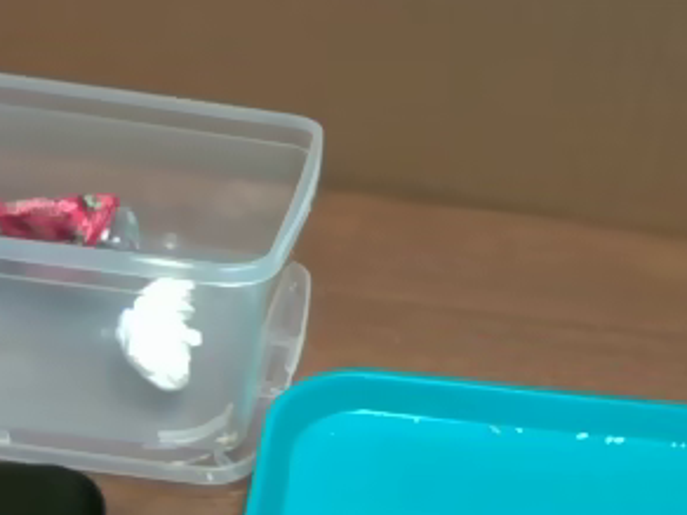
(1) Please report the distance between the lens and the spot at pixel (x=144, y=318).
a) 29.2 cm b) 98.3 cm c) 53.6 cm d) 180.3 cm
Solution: a) 29.2 cm
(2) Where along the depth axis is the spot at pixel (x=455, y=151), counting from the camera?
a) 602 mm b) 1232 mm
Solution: a) 602 mm
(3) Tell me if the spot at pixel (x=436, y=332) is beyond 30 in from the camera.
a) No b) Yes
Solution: a) No
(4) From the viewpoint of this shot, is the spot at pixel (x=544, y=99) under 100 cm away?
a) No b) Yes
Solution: b) Yes
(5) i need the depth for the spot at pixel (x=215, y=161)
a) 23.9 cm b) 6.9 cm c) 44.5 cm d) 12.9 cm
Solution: c) 44.5 cm
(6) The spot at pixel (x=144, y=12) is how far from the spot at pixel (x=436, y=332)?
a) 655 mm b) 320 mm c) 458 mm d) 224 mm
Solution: b) 320 mm
